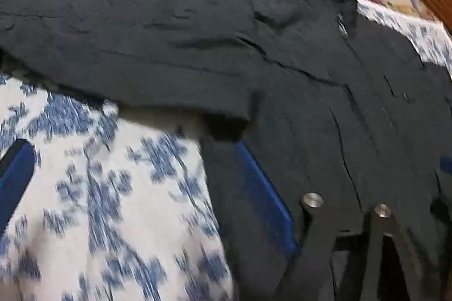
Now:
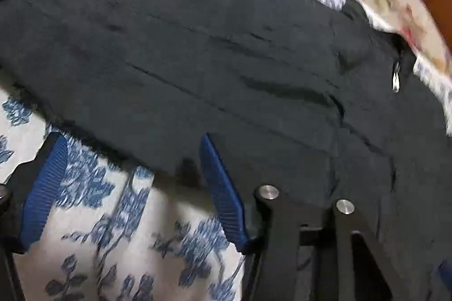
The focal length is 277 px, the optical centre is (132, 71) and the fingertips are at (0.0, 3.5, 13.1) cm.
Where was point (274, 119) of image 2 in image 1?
[196, 64]
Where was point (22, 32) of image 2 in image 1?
[24, 42]
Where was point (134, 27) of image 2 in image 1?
[96, 29]
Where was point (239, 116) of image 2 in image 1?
[174, 65]
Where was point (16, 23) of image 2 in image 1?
[20, 38]
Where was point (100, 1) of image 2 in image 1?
[71, 19]
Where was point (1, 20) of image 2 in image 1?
[10, 37]
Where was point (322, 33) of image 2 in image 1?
[238, 4]
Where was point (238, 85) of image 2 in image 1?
[172, 47]
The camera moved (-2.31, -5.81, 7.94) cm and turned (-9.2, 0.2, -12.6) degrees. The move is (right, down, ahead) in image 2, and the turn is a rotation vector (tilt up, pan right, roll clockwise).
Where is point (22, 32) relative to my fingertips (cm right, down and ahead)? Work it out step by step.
Match in image 1: (24, 42)
Lens distortion: small
Without the rotation = (24, 42) rotated by (9.2, -0.2, 12.6) degrees = (33, -28)
Disparity in y = -28 - 32 = -60 px
Pixels from centre = -28 - 71 = -99 px
Depth = (focal length × move down - pixels from centre × move ahead) / disparity = (277 × (-5.81) - (-99) × 7.94) / (-60) = (-1609.37 - (-786.06)) / (-60) = -823.31 / (-60) = 13.7 cm
Right of the camera ≈ -5.8 cm
Down from the camera ≈ -2.1 cm
From the fingertips = (right, down, depth) - fingertips = (-5.8, -2.1, 13.7) - (0.0, 3.5, 13.1) = (-5.8, -5.6, 0.6) cm
Between the fingers? no
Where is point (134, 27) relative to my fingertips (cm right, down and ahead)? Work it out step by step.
Match in image 1: (96, 29)
Lens distortion: small
Without the rotation = (96, 29) rotated by (9.2, -0.2, 12.6) degrees = (109, -25)
Disparity in y = -25 - 27 = -52 px
Pixels from centre = -25 - 71 = -96 px
Depth = (focal length × move down - pixels from centre × move ahead) / disparity = (277 × (-5.81) - (-96) × 7.94) / (-52) = (-1609.37 - (-762.24)) / (-52) = -847.13 / (-52) = 16.3 cm
Right of the camera = (x - centre x) × depth / focal length = (134 - 132) × 16.3 / 277 = 0.1 cm
Down from the camera = (y - centre y) × depth / focal length = (27 - 71) × 16.3 / 277 = -2.6 cm
From the fingertips = (right, down, depth) - fingertips = (0.1, -2.6, 16.3) - (0.0, 3.5, 13.1) = (0.1, -6.1, 3.2) cm
Between the fingers? no
